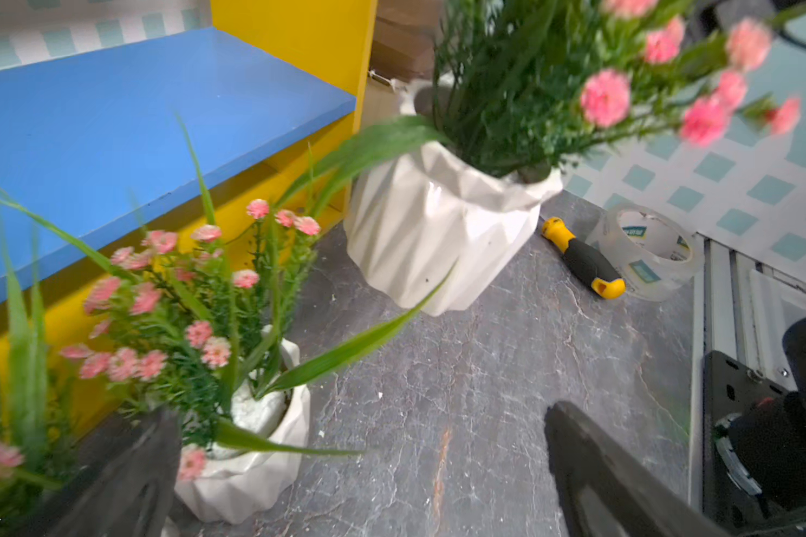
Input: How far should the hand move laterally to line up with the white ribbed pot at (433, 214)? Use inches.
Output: right 1.3 in
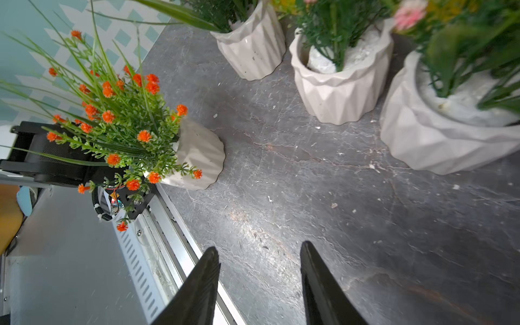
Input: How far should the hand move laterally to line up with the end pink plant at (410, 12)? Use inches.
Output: right 2.5 in
